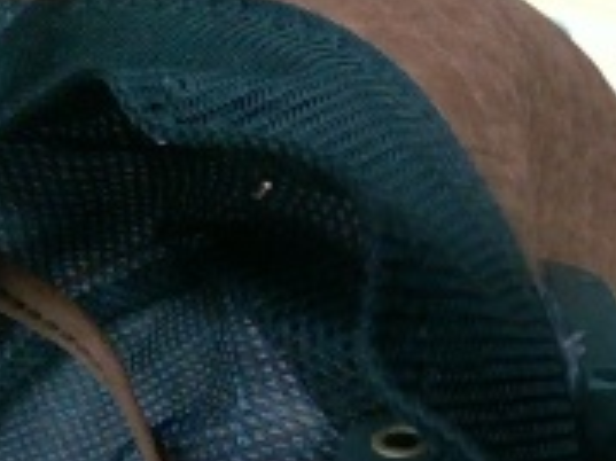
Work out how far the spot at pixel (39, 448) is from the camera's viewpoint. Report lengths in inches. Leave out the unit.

4.9

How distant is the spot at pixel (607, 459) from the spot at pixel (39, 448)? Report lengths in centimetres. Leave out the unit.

8.9

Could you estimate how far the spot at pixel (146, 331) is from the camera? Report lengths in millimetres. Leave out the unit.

121

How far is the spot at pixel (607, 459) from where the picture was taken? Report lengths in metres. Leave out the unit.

0.074

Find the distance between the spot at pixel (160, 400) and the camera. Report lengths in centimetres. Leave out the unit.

11.6

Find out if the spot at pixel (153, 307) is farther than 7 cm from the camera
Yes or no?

Yes

